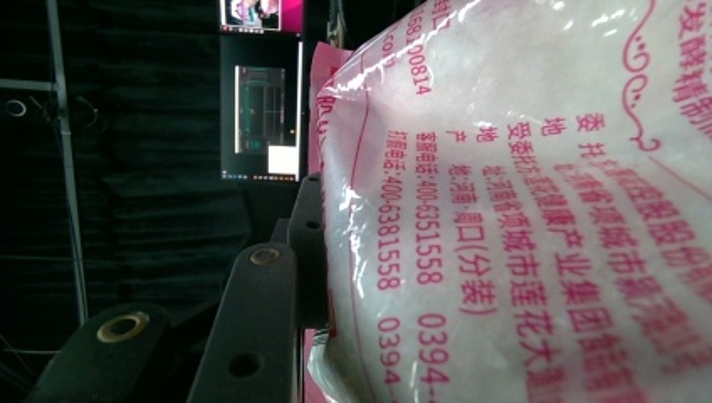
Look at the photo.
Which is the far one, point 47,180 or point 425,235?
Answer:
point 47,180
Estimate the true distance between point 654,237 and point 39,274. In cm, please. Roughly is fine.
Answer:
277 centimeters
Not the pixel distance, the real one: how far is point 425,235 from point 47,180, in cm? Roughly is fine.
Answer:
254 centimeters
